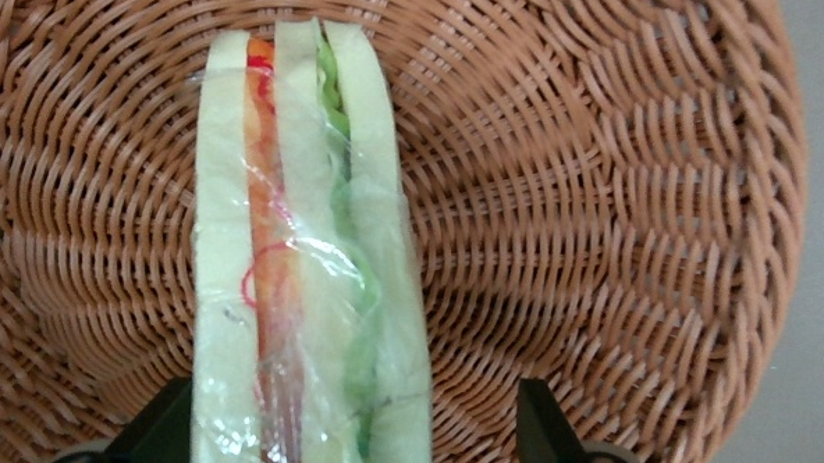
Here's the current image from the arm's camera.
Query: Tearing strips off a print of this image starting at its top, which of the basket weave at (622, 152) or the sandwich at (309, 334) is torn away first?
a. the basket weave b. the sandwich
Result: a.
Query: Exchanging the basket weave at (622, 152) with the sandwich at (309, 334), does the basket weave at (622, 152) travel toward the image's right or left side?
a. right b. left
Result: b.
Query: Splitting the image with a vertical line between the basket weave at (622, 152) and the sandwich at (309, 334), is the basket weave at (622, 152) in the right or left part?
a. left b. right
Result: b.
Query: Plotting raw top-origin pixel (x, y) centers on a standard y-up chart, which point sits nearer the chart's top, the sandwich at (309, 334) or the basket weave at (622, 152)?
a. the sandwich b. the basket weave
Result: a.
